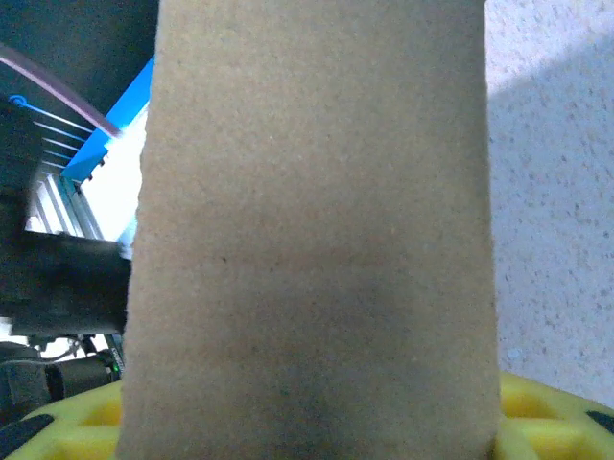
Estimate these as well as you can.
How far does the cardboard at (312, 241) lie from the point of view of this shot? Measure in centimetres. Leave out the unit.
5.6
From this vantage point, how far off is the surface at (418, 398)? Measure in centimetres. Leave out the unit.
5.5
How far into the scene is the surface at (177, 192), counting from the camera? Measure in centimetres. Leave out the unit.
5.5
